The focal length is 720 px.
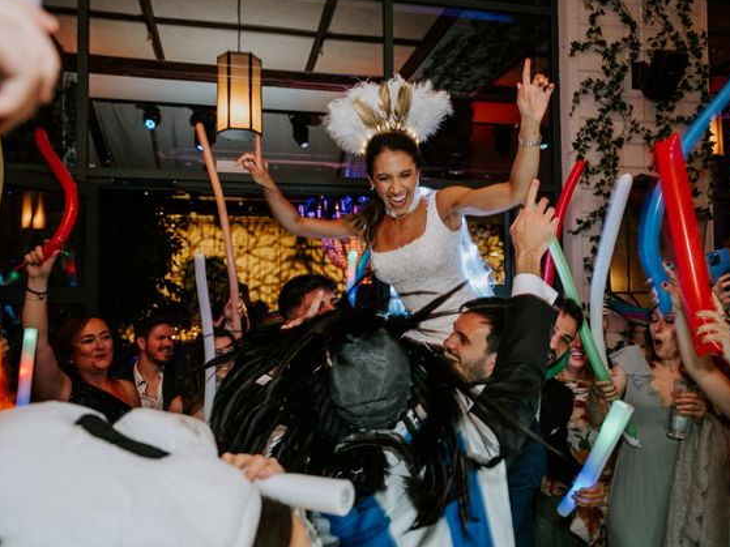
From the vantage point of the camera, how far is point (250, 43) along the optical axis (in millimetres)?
6538

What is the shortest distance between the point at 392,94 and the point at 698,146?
11.4 ft

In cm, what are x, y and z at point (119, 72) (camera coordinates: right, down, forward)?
(-206, -169, 608)

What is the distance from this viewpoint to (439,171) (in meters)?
5.67

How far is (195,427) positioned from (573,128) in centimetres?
531

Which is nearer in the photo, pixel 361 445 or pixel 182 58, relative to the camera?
pixel 361 445

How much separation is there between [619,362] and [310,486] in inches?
102

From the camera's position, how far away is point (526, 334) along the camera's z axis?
162cm

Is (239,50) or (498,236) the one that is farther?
(498,236)

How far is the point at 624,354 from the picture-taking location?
3.19m

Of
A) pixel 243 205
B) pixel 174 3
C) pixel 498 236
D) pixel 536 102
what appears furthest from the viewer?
pixel 243 205

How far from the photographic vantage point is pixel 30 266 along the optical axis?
305 cm

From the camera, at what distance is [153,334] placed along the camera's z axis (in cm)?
381

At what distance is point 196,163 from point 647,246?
7.79m

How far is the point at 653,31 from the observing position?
582 cm

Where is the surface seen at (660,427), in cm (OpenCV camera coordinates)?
(122, 64, 296)

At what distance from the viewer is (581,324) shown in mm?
2518

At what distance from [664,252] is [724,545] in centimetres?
323

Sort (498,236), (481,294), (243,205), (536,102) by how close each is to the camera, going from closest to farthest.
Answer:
(536,102), (481,294), (498,236), (243,205)

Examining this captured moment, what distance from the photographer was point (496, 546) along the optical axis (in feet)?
4.85

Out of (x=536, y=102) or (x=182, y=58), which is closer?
(x=536, y=102)

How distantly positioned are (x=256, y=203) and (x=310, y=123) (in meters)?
4.20

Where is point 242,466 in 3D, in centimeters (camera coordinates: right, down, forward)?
(-17, 27, 101)
